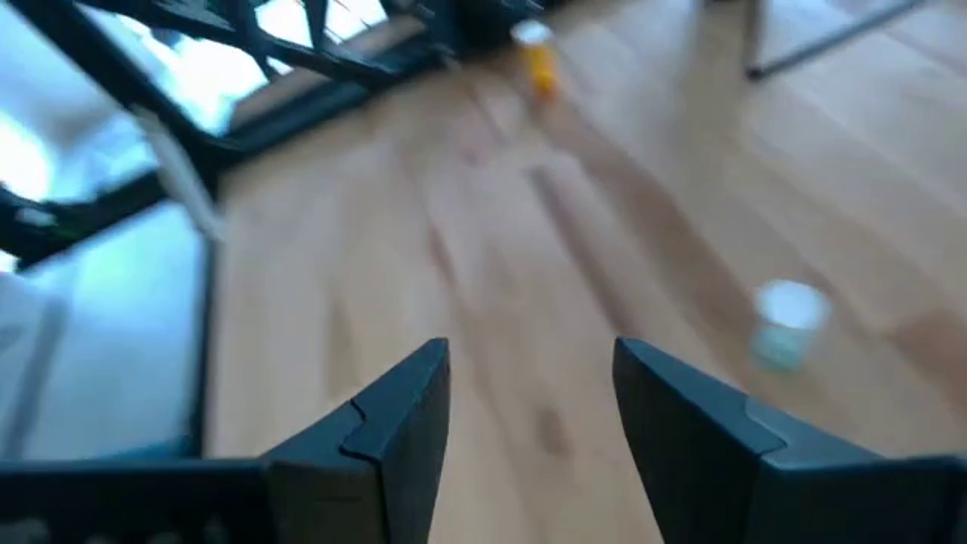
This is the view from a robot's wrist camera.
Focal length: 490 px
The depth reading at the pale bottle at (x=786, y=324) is 0.238 m.
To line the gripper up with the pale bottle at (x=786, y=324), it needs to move 0.133 m to the right.
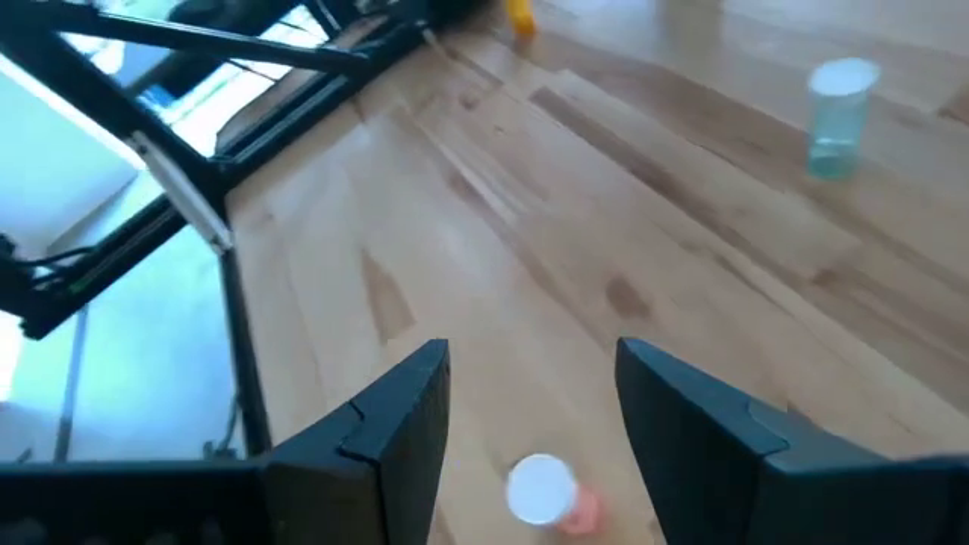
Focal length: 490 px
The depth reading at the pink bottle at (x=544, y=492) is 0.195 m.
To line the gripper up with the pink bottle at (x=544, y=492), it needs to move 0.010 m to the right.
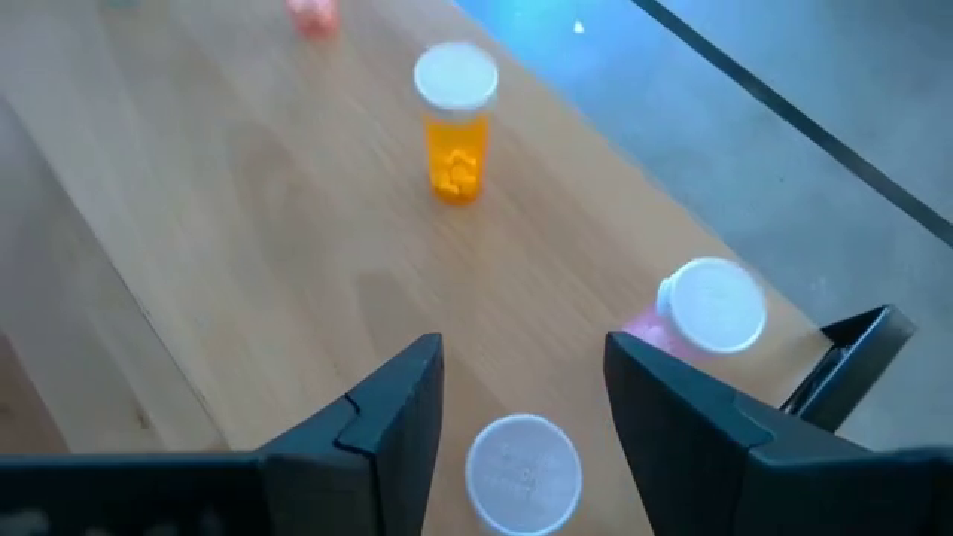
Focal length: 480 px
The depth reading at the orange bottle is 0.154 m.
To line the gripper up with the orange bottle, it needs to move 0.020 m to the left.
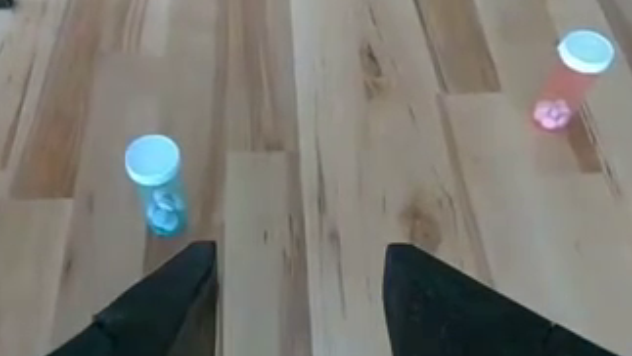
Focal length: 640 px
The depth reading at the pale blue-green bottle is 0.304 m.
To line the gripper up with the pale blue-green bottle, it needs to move 0.059 m to the left.
